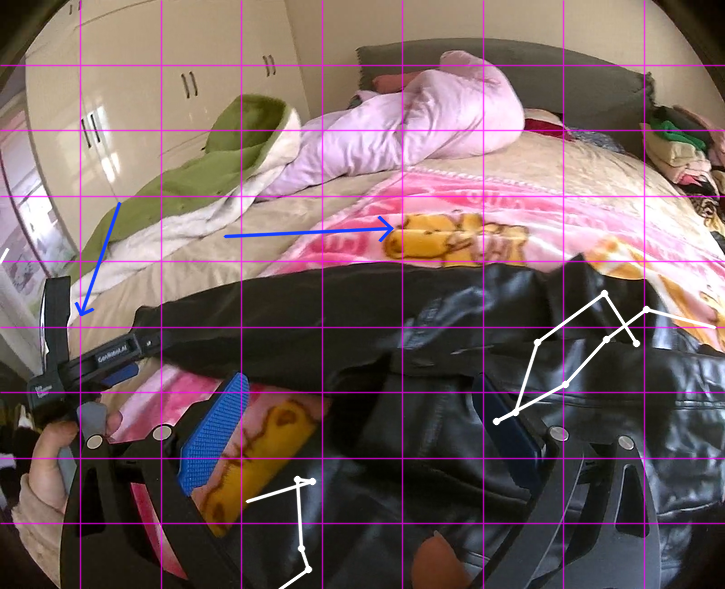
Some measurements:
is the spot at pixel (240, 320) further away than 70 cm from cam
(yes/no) no
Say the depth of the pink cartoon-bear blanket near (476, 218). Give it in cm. The camera is 40.9 cm from the pink cartoon-bear blanket near (476, 218).
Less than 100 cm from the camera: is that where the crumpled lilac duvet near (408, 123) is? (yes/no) yes
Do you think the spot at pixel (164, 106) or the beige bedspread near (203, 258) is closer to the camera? The closer one is the beige bedspread near (203, 258).
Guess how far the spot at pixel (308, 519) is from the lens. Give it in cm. Looks like 14.1 cm.
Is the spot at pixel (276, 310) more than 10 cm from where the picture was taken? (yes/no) yes
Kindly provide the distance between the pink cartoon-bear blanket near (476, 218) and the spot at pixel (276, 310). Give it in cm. About 33.3 cm, straight-line.
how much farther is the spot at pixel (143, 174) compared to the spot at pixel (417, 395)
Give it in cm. 109.4 cm.
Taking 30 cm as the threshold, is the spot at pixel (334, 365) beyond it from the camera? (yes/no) no
